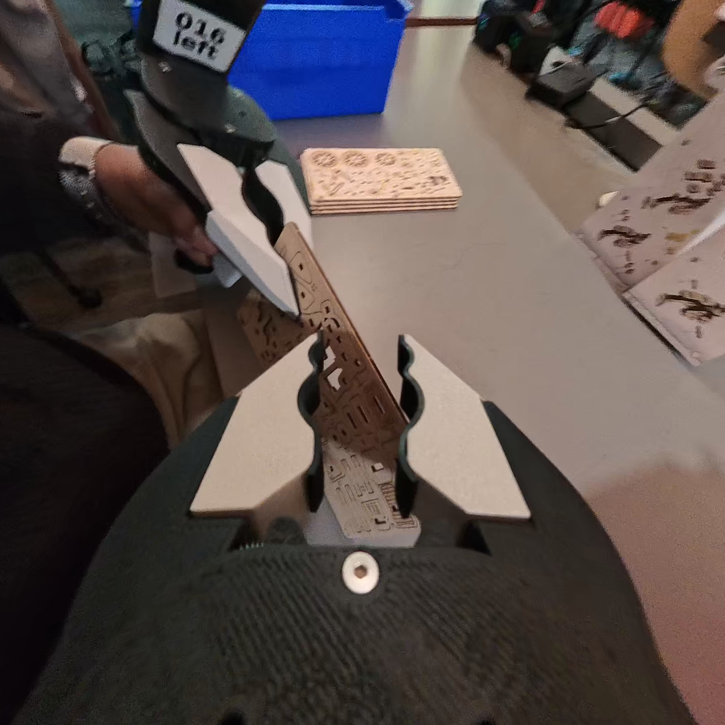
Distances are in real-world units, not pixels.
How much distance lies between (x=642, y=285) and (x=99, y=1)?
3.58 m

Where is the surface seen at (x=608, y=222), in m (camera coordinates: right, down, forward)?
(0.256, -0.146, 0.316)

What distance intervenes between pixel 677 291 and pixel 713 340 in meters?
0.05

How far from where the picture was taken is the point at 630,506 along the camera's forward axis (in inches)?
8.50

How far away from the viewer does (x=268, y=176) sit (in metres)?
0.18

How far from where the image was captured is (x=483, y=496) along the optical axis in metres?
0.07

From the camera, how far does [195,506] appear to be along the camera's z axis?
63mm

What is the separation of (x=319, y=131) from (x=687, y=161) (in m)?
0.38

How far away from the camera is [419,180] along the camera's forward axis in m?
0.35

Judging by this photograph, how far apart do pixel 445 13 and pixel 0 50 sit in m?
0.96

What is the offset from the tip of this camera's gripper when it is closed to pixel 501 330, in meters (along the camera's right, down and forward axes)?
(0.126, -0.014, 0.123)

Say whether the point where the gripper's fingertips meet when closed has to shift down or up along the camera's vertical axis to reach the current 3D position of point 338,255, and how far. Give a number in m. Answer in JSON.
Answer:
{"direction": "up", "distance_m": 0.090}

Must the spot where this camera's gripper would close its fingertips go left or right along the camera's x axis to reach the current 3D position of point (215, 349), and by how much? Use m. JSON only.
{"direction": "left", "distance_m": 0.115}

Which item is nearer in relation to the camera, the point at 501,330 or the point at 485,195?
the point at 501,330

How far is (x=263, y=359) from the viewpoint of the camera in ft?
0.64

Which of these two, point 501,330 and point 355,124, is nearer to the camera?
point 501,330

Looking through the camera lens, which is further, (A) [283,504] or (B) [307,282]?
(B) [307,282]

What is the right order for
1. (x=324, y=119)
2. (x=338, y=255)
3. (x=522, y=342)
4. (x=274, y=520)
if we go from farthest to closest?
(x=324, y=119) > (x=338, y=255) > (x=522, y=342) > (x=274, y=520)

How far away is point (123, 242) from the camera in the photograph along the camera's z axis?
118.2 centimetres

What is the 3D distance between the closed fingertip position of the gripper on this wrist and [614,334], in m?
0.27

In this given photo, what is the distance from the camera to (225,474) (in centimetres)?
7.0

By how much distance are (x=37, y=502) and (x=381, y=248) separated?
31.3 cm

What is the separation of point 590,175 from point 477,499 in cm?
52.7

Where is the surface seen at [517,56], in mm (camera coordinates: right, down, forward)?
(270, -532, 529)

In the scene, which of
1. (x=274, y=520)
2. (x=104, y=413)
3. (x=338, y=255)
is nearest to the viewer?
(x=274, y=520)

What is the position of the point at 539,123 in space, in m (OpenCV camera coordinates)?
(0.268, -0.363, 0.461)

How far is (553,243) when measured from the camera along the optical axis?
0.34 metres
